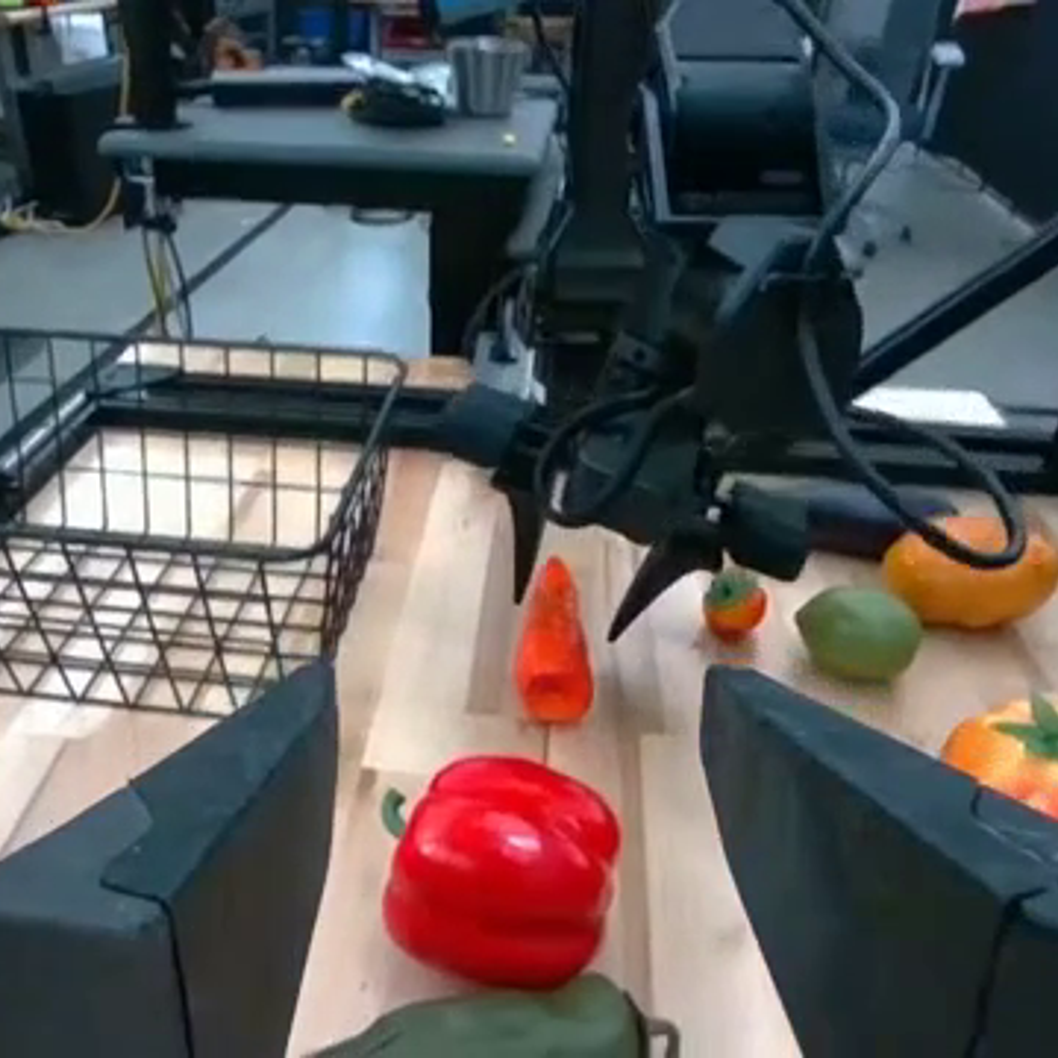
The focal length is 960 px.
Checking: how far is the red pepper at <498, 894> from my camera right now?
Answer: 0.324 m
Before the grasp: does the red pepper at <498, 894> fit within a 0.04 m grip aperture? (Y/N)
Answer: N
